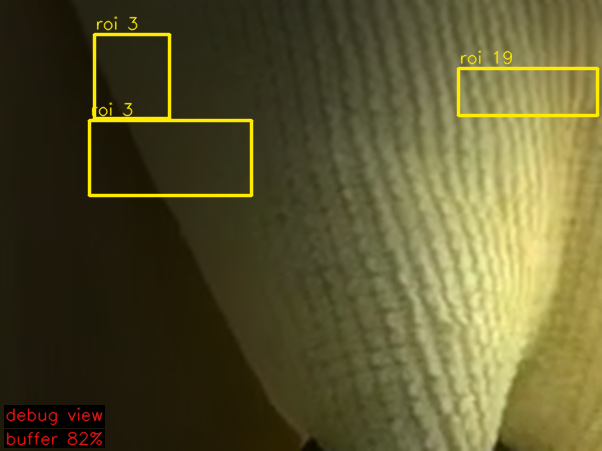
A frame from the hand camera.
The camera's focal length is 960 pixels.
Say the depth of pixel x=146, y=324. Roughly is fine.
~133 millimeters.

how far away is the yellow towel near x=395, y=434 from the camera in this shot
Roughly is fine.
~91 millimeters.

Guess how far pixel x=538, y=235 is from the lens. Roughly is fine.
~108 millimeters.

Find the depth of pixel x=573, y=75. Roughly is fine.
~116 millimeters.

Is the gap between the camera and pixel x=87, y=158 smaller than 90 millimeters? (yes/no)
No.

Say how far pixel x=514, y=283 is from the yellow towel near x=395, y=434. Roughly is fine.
~23 millimeters.

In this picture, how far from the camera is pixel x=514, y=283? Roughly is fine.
~103 millimeters.

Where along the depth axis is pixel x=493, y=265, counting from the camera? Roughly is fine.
~100 millimeters.

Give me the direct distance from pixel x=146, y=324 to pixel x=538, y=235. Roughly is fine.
~55 millimeters.

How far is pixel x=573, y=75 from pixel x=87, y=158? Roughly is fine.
~65 millimeters.

